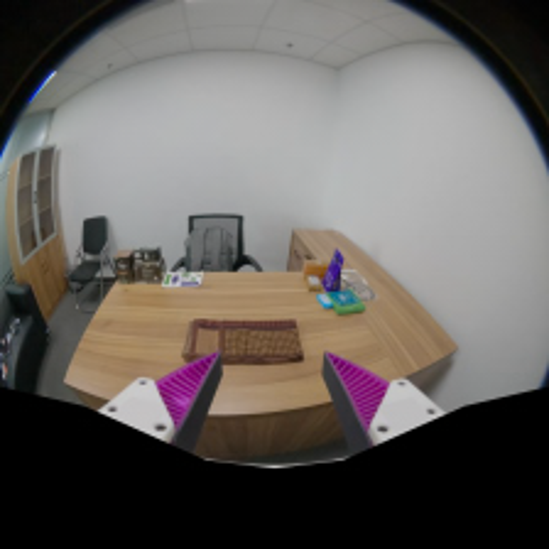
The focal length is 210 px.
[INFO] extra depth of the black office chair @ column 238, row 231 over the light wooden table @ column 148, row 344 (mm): 956
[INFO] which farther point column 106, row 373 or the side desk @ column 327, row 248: side desk @ column 327, row 248
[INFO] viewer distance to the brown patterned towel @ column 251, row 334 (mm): 686
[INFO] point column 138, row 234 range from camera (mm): 1816
